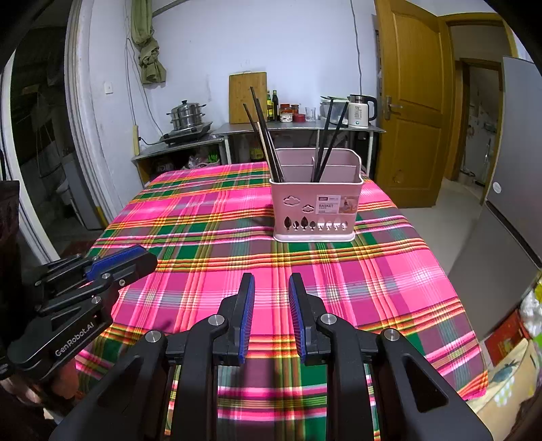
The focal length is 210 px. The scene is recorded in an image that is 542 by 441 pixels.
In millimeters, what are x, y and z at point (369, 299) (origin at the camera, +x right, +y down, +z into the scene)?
(139, 100, 256)

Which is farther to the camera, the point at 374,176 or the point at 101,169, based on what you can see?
the point at 374,176

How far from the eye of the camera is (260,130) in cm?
29.4

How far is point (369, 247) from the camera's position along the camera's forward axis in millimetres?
336

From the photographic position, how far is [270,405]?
6.23 inches

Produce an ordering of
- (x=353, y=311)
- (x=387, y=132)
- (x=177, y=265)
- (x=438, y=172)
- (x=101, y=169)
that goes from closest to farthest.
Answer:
(x=353, y=311) < (x=177, y=265) < (x=101, y=169) < (x=387, y=132) < (x=438, y=172)

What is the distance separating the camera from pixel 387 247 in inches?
12.97

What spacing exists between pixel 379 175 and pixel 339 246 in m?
1.462

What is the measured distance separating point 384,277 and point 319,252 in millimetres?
116

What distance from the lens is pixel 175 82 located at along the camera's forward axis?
53.42 inches

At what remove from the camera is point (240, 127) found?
4.467 feet

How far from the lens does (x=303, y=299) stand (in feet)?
0.312

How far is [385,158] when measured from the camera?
1407 millimetres

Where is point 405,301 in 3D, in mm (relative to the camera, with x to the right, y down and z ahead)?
(195, 106, 240)

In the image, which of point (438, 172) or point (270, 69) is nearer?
point (270, 69)

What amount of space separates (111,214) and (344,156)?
1.531 metres

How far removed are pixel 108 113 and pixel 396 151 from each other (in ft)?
7.045
